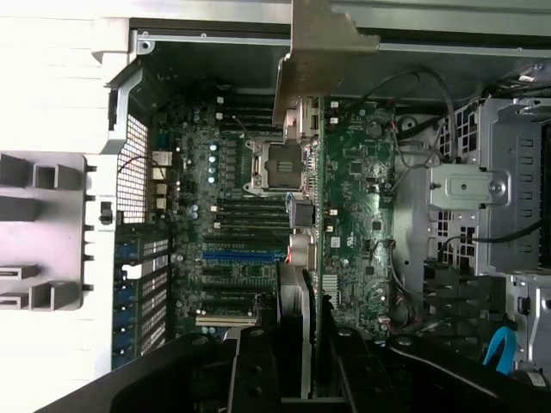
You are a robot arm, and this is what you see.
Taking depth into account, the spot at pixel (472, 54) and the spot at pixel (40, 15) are 53.2 cm apart.
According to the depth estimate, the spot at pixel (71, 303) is 43.8 cm from the camera.
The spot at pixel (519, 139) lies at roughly 36.4 cm from the camera.
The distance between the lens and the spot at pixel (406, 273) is 45.0 cm.
